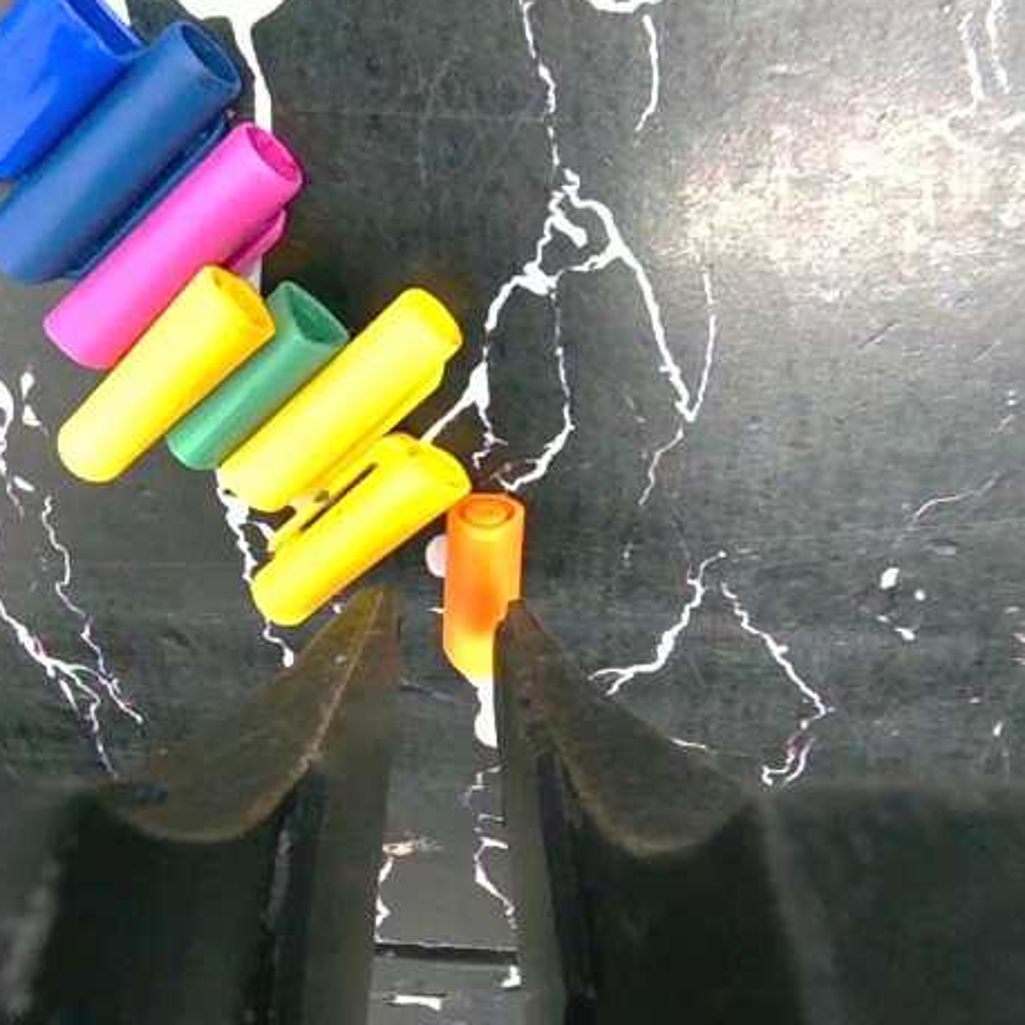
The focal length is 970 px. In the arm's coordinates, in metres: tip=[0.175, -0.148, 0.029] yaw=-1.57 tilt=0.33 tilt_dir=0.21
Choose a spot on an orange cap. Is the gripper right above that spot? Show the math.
Orange cap: at (486, 585)
Spot straight below the gripper: (447, 582)
Gap right in the image ~ 0.006 m
Gap up in the image ~ 0.000 m
Image right, in the arm's axes = (cos(yaw), sin(yaw)) = (cos(-1.57), sin(-1.57)) = (0.001, -1.000)
Image up, in the arm's axes = (-sin(yaw), cos(yaw)) = (1.000, 0.001)
Move = gap right * image right + gap up * image up = 0.006 * (0.001, -1.000) + 0.000 * (1.000, 0.001) = (0.000, -0.006) m
New position = tip + move = (0.175, -0.148) + (0.000, -0.006) = (0.175, -0.154) m
Distance to move = sqrt(0.000**2 + (-0.006)**2) = 0.006 m
Lined up (within 0.02 m)? 0.006 < 0.02, so yes
